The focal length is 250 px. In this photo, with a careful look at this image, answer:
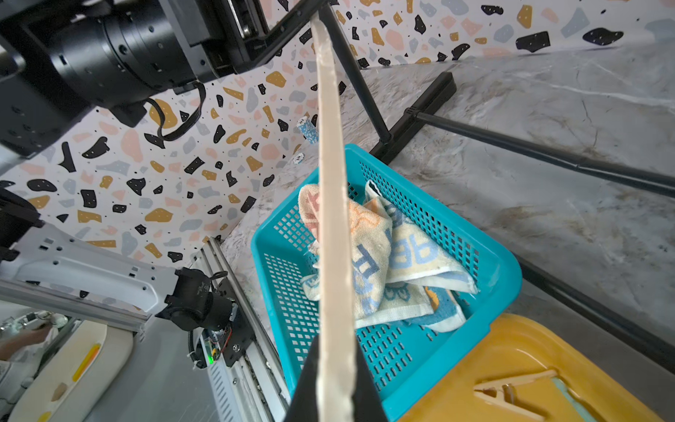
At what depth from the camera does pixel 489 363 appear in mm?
277

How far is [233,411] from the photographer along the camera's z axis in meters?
0.416

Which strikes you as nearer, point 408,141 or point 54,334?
point 408,141

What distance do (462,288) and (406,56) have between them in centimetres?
64.5

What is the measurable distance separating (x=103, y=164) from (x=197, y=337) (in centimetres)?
44.0

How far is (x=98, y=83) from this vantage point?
6.99 inches

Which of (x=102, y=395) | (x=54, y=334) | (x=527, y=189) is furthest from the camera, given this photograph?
(x=54, y=334)

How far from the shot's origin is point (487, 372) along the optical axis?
274 millimetres

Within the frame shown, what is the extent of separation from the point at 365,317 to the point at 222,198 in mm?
611

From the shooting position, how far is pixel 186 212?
71.5 centimetres

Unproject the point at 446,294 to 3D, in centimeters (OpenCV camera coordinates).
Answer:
(14.3, 10.1, 32.6)

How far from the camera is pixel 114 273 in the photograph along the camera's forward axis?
0.374 m

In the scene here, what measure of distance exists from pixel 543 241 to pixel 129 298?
23.91 inches

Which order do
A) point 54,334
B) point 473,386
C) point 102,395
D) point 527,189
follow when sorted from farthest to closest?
point 54,334
point 102,395
point 527,189
point 473,386

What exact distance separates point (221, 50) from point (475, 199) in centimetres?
37.9

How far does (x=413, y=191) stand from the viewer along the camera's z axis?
324mm

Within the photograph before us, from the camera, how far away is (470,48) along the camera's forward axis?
574mm

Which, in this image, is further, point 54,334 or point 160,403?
point 54,334

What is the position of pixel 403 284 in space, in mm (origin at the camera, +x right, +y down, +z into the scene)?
(94, 98, 356)

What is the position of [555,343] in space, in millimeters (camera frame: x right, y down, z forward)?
(191, 108, 220)

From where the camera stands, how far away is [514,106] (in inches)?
17.22

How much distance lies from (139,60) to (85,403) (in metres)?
0.850

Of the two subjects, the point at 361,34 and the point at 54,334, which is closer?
the point at 361,34
